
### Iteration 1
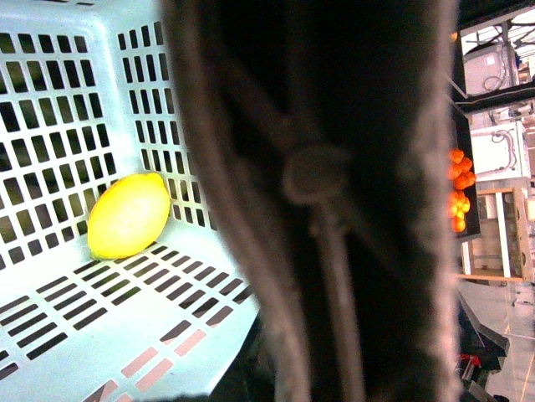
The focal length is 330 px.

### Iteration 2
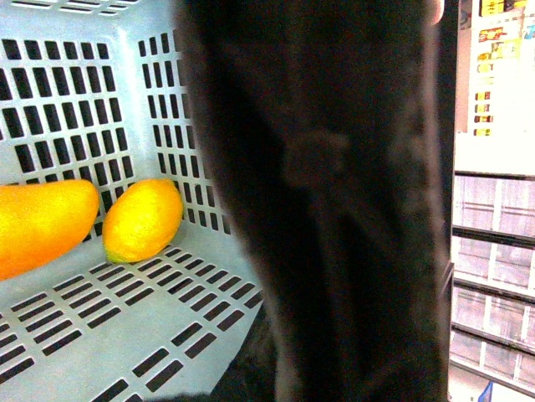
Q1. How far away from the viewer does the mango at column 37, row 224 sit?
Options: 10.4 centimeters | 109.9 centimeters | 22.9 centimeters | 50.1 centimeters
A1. 22.9 centimeters

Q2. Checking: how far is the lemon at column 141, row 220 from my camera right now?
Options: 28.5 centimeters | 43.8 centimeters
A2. 28.5 centimeters

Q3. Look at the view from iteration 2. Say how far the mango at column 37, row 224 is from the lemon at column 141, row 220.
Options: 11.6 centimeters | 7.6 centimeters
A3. 7.6 centimeters

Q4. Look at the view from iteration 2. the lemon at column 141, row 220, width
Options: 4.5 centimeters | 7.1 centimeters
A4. 7.1 centimeters

